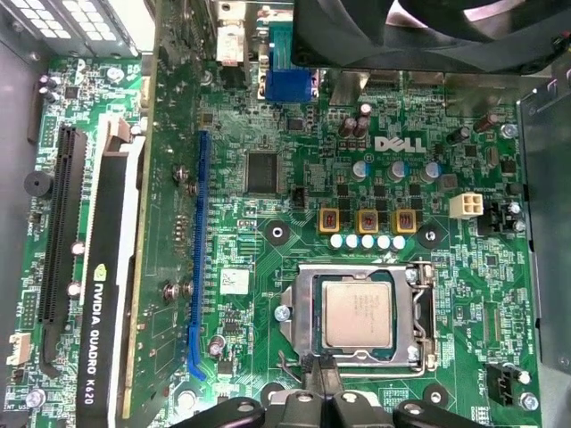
- Tell me the distance from the camera to the surface at (x=59, y=362).
- That's 6.2 inches.
- Which object has the greater depth, the cpu at (x=357, y=310) or the surface at (x=525, y=186)?
- Farther: the surface at (x=525, y=186)
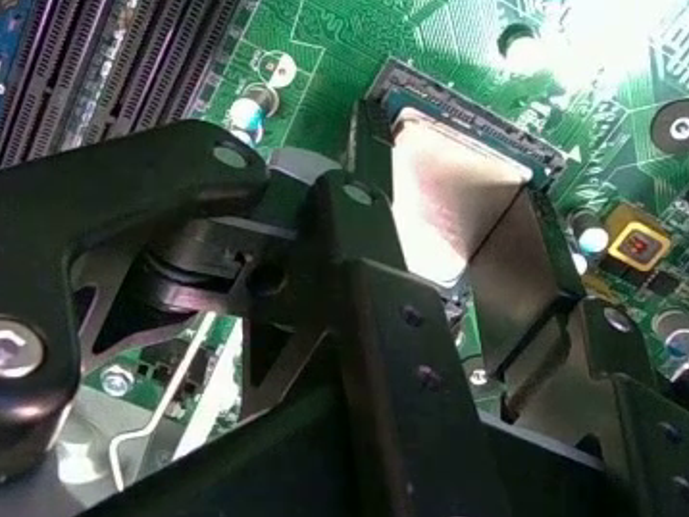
- Tell me the distance from the camera to the surface at (x=582, y=152).
- That's 6.1 inches.
- Which object has the greater depth, the surface at (x=351, y=393) or the surface at (x=445, y=216)?
- Farther: the surface at (x=445, y=216)
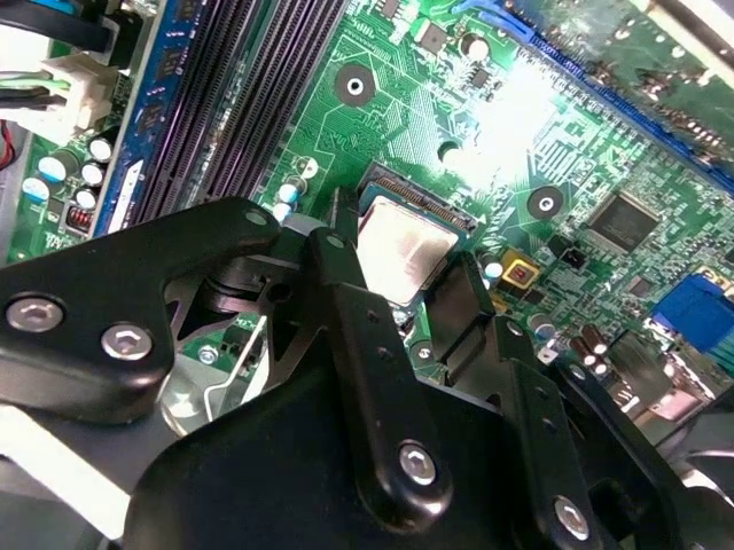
- Tell me the distance from the camera to the cpu at (x=400, y=243).
- That's 5.9 inches.
- Which object has the greater depth, the surface at (x=62, y=195) or the surface at (x=78, y=275)?
- Farther: the surface at (x=62, y=195)
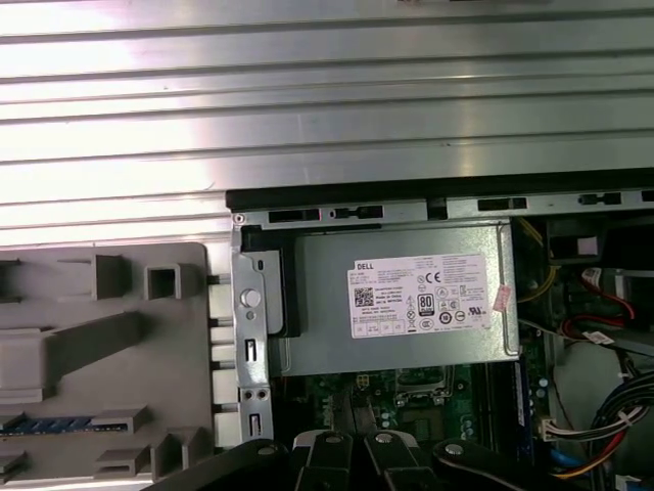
- Tell me the distance from the camera to the socket at (x=419, y=384).
- That's 14.2 inches.
- Which object has the greater depth, the surface at (x=420, y=143) or the case wall at (x=249, y=308)?
- Farther: the surface at (x=420, y=143)
